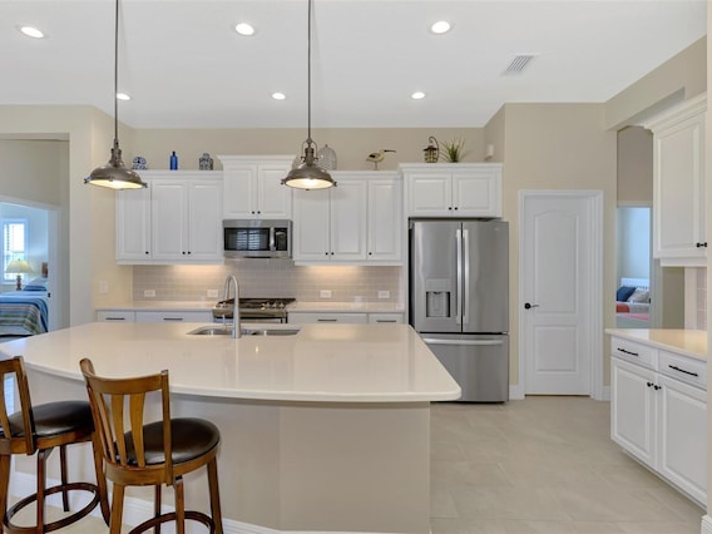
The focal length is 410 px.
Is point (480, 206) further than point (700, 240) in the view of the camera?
Yes

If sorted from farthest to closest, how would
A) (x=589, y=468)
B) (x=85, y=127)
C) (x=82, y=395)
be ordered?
(x=85, y=127)
(x=589, y=468)
(x=82, y=395)

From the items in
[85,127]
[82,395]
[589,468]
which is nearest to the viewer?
[82,395]

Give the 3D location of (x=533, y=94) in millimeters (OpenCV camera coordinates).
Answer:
(1741, -1690, 4043)

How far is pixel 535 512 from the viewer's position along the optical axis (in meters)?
2.36

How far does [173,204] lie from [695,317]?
16.2ft

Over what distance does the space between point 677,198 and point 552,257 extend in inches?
66.0

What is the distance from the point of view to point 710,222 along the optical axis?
6.93 feet

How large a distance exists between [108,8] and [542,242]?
4.23m

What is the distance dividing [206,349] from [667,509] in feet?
9.10

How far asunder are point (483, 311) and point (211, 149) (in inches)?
145

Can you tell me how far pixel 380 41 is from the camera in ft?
10.2

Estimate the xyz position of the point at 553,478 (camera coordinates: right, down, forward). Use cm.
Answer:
(130, 139, 272)

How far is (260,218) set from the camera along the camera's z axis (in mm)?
4563

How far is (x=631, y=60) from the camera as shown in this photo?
3.39 meters

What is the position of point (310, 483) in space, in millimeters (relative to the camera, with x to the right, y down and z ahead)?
(-216, 1021, 1944)

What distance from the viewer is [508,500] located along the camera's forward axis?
8.08 ft

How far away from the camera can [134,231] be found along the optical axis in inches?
185

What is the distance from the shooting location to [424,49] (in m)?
3.20

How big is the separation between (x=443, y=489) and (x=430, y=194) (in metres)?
2.82

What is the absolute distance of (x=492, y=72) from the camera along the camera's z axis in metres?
3.58

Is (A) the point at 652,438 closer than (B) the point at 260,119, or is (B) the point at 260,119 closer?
(A) the point at 652,438

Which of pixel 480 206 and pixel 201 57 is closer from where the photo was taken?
pixel 201 57
